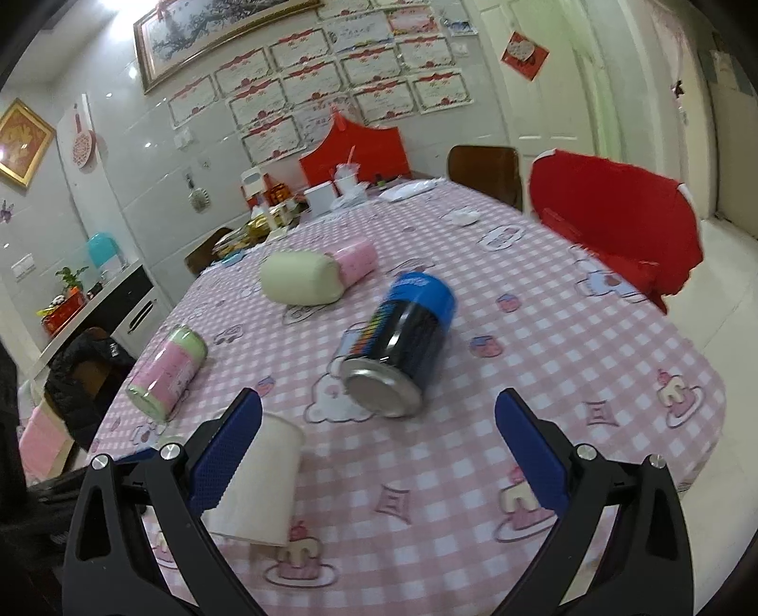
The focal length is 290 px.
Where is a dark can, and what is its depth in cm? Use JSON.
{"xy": [385, 373], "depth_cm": 18.2}
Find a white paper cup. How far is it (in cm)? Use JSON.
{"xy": [254, 512], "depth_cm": 13.0}
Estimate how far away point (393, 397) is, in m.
0.190
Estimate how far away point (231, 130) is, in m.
1.043
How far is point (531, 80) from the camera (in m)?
1.421
